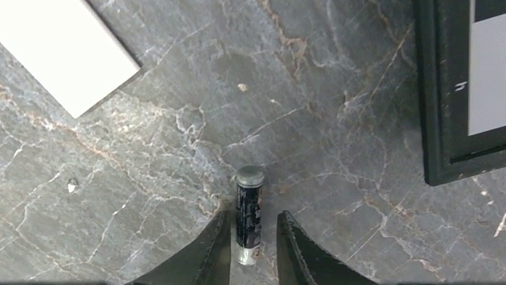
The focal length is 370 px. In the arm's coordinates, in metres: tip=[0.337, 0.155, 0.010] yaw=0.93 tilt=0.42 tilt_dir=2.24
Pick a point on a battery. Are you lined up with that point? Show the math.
Battery: pixel (250, 176)
Where the gripper would land: (253, 216)
Gap right in the image ≈ -0.002 m
Gap up in the image ≈ 0.019 m
Image right, in the arm's axes = (cos(yaw), sin(yaw)) = (cos(0.93), sin(0.93)) = (0.598, 0.802)
Image up, in the arm's axes = (-sin(yaw), cos(yaw)) = (-0.802, 0.598)
Move = gap right × image right + gap up × image up = -0.002 × (0.598, 0.802) + 0.019 × (-0.802, 0.598) = (-0.016, 0.010) m
New position = tip + move = (0.337, 0.155) + (-0.016, 0.010) = (0.321, 0.165) m
Length of the move = √((-0.016)² + 0.010²) = 0.019 m
Lined up (within 0.02 m)? 0.019 < 0.02, so yes
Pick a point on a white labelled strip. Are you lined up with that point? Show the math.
White labelled strip: pixel (27, 4)
Where the gripper would land: (253, 216)
Gap right in the image ≈ -0.066 m
Gap up in the image ≈ 0.080 m
Image right, in the arm's axes = (cos(yaw), sin(yaw)) = (cos(0.93), sin(0.93)) = (0.598, 0.802)
Image up, in the arm's axes = (-sin(yaw), cos(yaw)) = (-0.802, 0.598)
Move = gap right × image right + gap up × image up = -0.066 × (0.598, 0.802) + 0.080 × (-0.802, 0.598) = (-0.104, -0.005) m
New position = tip + move = (0.337, 0.155) + (-0.104, -0.005) = (0.233, 0.150) m
Length of the move = √((-0.104)² + (-0.005)²) = 0.104 m
Lined up (within 0.02 m)? 0.104 ≥ 0.02, so no
